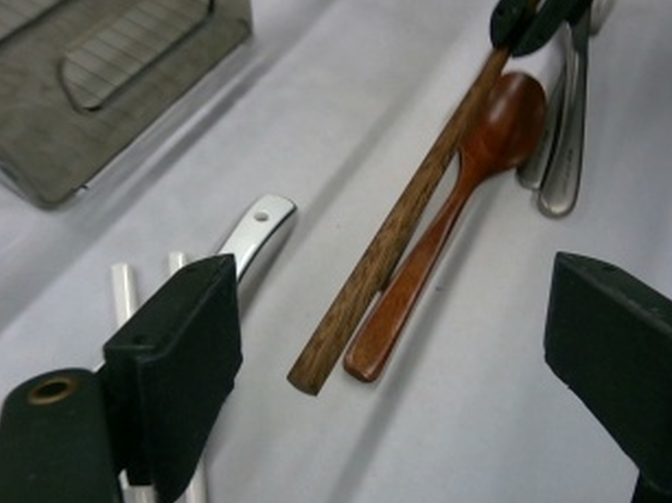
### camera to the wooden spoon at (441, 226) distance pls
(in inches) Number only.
8.4

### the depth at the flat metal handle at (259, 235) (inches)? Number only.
8.2

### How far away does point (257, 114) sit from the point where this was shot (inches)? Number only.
9.7

